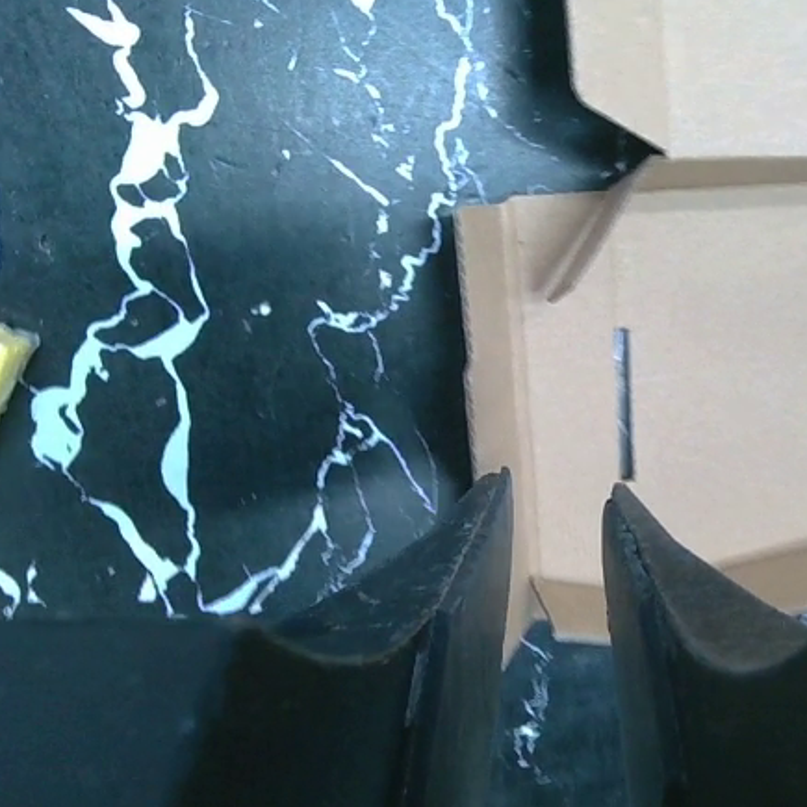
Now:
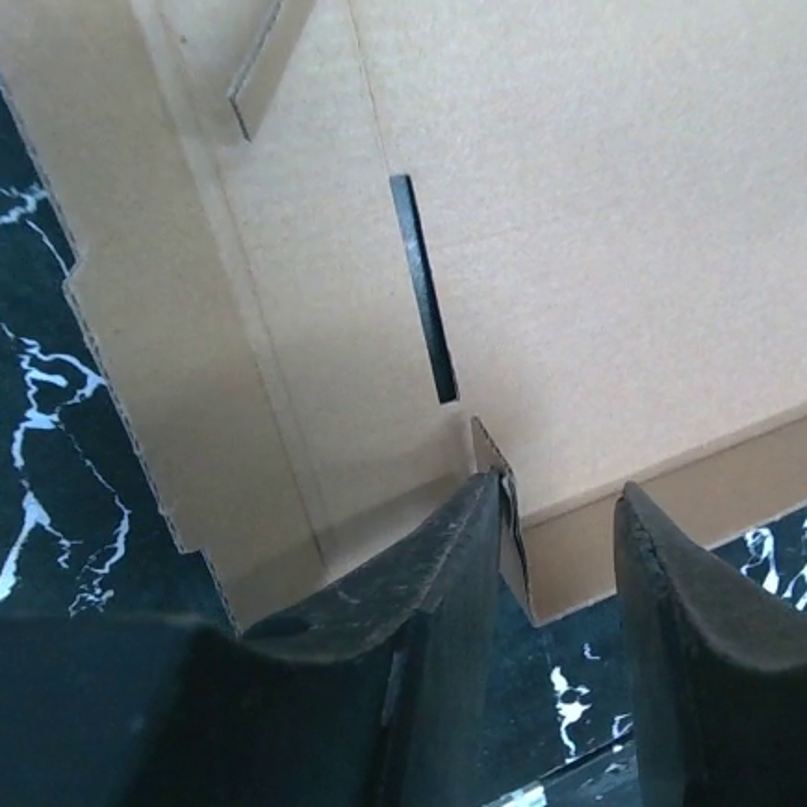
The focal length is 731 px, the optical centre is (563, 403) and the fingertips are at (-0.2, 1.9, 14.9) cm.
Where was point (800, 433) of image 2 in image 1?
out of view
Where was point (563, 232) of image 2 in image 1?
[715, 374]
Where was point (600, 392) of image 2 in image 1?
[727, 488]
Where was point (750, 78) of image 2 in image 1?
out of view
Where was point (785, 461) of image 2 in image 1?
out of view
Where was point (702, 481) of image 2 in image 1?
[790, 567]
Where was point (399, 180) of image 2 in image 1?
[620, 332]
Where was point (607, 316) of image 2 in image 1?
[739, 434]
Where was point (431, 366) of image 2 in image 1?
[619, 454]
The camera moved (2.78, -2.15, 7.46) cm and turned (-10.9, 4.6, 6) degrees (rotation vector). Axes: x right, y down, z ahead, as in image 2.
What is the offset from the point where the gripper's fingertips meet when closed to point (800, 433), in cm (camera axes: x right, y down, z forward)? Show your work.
Match in image 1: out of view, so can't triangulate
Depth by eye ≈ 21.5 cm
Right of the camera = (x - centre x) × depth / focal length = (800 - 563) × 21.5 / 731 = 7.0 cm
Down from the camera = (y - centre y) × depth / focal length = (433 - 403) × 21.5 / 731 = 0.9 cm
Offset = (right, down, depth) - fingertips = (7.0, 0.9, 21.5) - (-0.2, 1.9, 14.9) = (7.2, -1.0, 6.6) cm
Between the fingers? no
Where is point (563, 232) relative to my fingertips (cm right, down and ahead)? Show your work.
Match in image 1: (715, 374)
Lens distortion: small
With the camera's turn undone = (715, 374) rotated by (10.9, -4.6, -6) degrees = (647, 220)
Disparity in x = 647 - 563 = 84 px
Pixels from centre = 647 - 563 = 84 px
Depth = (focal length × move right - pixels from centre × move ahead) / disparity = (731 × 2.78 - 84 × 7.46) / 84 = (2032.18 - 626.64) / 84 = 1405.54 / 84 = 16.7 cm
Right of the camera = (x - centre x) × depth / focal length = (563 - 563) × 16.7 / 731 = 0.0 cm
Down from the camera = (y - centre y) × depth / focal length = (232 - 403) × 16.7 / 731 = -3.9 cm
Offset = (right, down, depth) - fingertips = (0.0, -3.9, 16.7) - (-0.2, 1.9, 14.9) = (0.2, -5.8, 1.8) cm
Between the fingers? no
